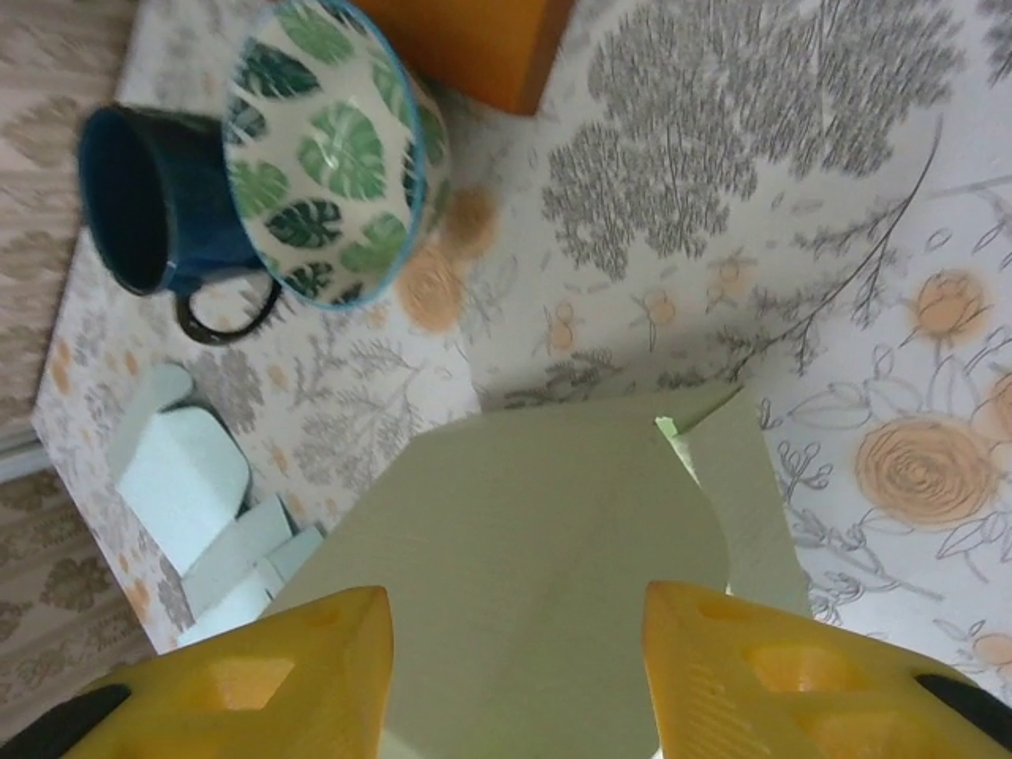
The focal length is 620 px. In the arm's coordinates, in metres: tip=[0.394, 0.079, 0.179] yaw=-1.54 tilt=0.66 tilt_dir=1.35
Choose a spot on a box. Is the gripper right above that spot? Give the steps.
Box: at (538, 522)
Spot straight below the gripper: (787, 369)
Gap right in the picture ≈ -0.041 m
Gap up in the picture ≈ -0.028 m
Picture right, in the arm's axes = (cos(yaw), sin(yaw)) = (cos(-1.54), sin(-1.54)) = (0.031, -1.000)
Picture up, in the arm's axes = (-sin(yaw), cos(yaw)) = (1.000, 0.031)
Move = gap right * picture right + gap up * picture up = -0.041 * (0.031, -1.000) + (-0.028) * (1.000, 0.031) = (-0.029, 0.040) m
Goal = tip + move = (0.394, 0.079) + (-0.029, 0.040) = (0.365, 0.119) m
Length of the move = sqrt((-0.029)^2 + 0.040^2) = 0.049 m
Lined up (within 0.02 m)? 0.049 >= 0.02, so no
